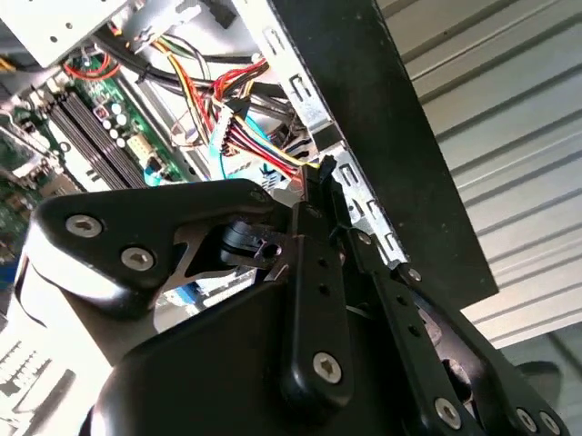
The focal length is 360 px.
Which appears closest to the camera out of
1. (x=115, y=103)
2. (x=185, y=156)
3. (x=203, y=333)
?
(x=203, y=333)

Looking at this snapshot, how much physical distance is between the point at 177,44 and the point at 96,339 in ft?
0.896

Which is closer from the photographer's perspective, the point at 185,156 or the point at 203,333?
the point at 203,333

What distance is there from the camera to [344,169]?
17.4 centimetres

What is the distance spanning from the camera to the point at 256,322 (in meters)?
0.075

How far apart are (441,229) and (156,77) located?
0.224 metres

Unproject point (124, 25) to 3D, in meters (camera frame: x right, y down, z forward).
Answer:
(-0.114, -0.131, 0.245)

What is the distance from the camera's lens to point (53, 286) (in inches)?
2.72

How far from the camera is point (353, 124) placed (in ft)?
0.520

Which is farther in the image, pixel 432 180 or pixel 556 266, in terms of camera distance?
pixel 556 266

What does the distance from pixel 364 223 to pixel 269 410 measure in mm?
147

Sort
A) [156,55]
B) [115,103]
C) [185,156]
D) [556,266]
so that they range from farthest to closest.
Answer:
1. [556,266]
2. [185,156]
3. [115,103]
4. [156,55]

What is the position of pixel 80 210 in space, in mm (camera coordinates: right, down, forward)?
(-44, -1, 76)

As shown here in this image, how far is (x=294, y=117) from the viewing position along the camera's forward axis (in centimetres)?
26.0

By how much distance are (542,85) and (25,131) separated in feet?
1.498

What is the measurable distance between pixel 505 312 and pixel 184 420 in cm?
47.3

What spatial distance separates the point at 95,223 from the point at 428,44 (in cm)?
31.1

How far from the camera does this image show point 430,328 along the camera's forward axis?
0.364 ft

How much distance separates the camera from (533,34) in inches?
11.58

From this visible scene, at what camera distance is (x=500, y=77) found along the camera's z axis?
0.310m

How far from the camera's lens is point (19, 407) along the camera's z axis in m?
0.345

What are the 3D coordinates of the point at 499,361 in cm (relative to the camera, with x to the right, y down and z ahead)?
(5.6, 3.9, 9.5)
